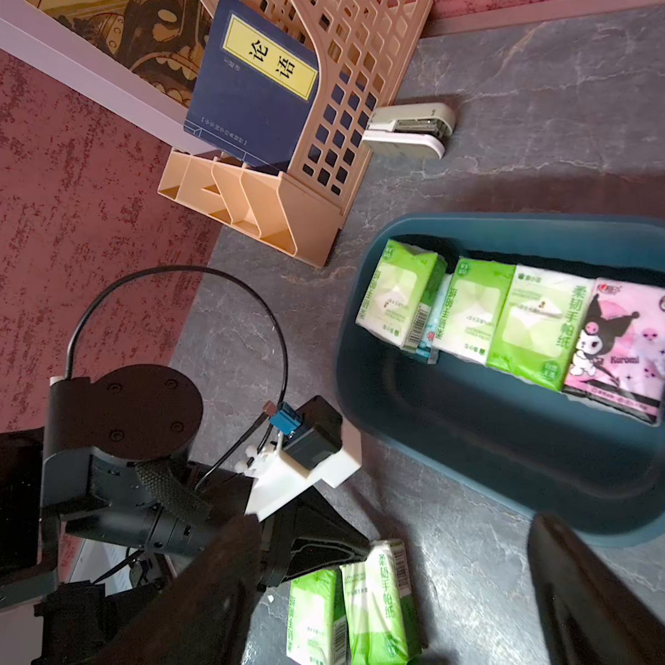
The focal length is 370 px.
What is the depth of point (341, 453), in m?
0.232
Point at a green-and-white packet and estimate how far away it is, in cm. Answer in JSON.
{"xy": [382, 613], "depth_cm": 29.2}
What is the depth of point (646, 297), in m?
0.220
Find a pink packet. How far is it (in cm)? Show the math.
Position in the image: (629, 342)
Opposite edges: (611, 407), (648, 286)
Size in the image = √((648 − 611)² + (407 − 286)²) = 127 px
True size ≈ 7.0 cm
Distance from the camera = focal length × true size ÷ size in the image = 370 × 7.0 ÷ 127 = 20.4 cm
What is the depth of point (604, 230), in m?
0.221
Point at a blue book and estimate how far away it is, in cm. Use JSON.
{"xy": [256, 84], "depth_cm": 39.9}
